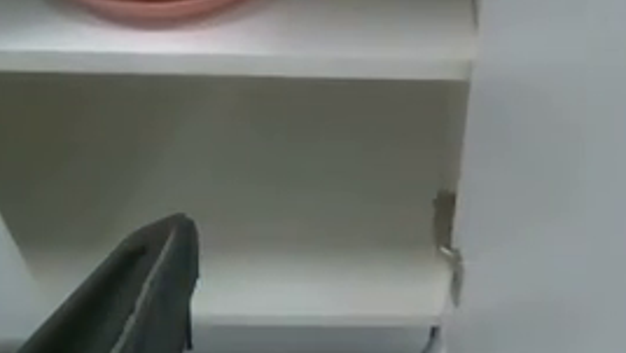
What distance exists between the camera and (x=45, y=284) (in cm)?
75.3

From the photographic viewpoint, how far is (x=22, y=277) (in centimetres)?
69.0

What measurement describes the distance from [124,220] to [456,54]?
1.347 ft

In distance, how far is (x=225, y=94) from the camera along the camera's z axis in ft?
3.023

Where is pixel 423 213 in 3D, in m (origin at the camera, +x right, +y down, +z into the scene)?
(0.112, 0.038, 0.766)

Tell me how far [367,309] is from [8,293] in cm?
31.4

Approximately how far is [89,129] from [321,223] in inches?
11.61

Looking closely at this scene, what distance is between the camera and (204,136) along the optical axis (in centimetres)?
87.9

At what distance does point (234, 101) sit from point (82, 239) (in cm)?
23.6

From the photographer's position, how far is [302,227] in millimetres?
775

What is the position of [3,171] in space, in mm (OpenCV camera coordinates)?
(-318, -1, 863)

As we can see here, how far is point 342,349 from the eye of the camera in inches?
32.03

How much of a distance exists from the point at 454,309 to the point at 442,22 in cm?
27.2

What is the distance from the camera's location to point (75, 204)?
82.4 centimetres

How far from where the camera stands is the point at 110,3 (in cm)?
55.2

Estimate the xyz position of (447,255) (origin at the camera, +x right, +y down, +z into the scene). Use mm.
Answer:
(126, 75, 704)

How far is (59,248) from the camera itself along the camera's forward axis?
0.785m

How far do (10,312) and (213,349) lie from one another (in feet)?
0.658
